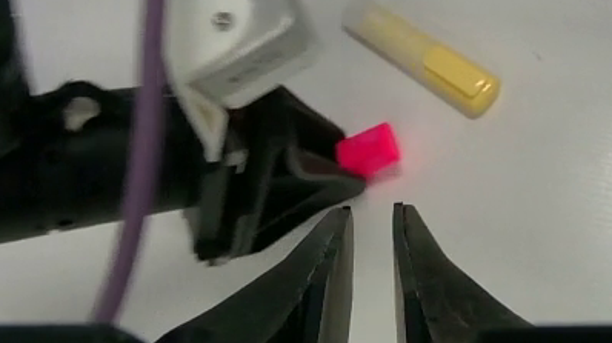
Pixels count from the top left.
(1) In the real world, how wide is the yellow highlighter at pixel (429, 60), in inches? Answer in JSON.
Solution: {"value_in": 1.0}
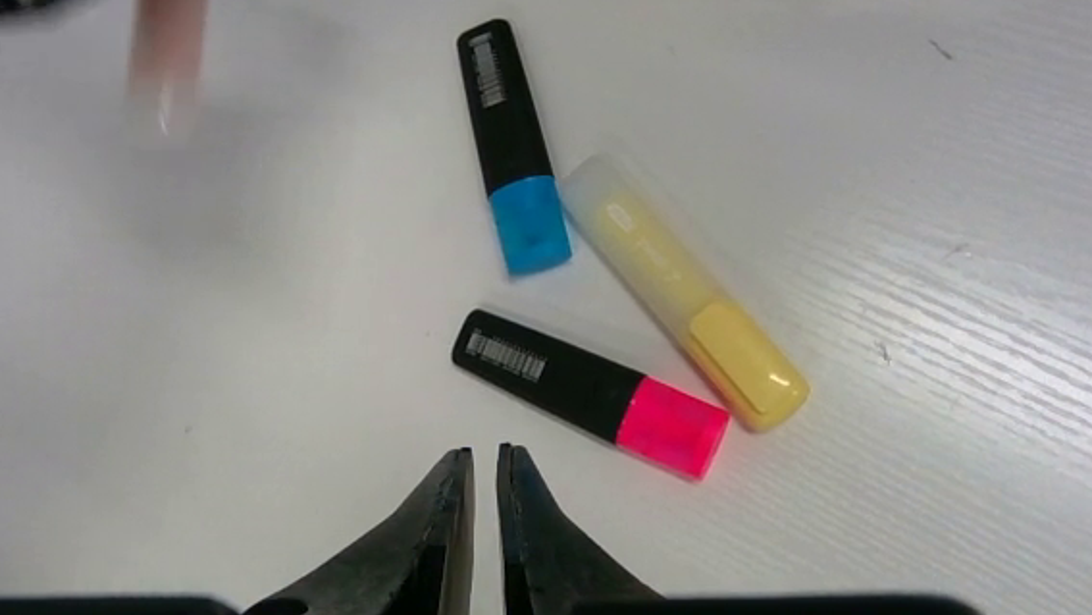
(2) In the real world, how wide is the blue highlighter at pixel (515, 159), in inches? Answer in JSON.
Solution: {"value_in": 1.0}
